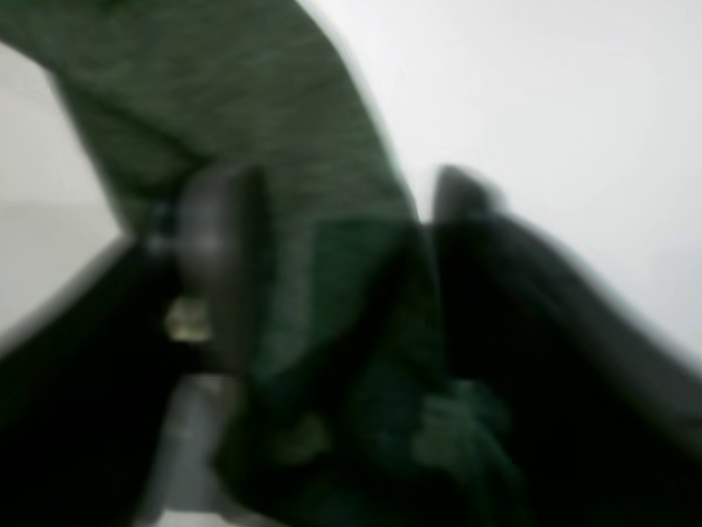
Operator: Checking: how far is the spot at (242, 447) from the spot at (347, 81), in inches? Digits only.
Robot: 3.2
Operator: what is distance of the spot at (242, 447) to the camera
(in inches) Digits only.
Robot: 4.3
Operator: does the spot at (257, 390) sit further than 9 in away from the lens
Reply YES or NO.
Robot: NO.
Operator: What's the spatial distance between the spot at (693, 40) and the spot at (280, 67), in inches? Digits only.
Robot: 3.7
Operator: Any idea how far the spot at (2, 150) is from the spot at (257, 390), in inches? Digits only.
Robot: 3.2
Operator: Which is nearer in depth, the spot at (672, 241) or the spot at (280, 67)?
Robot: spot at (280, 67)
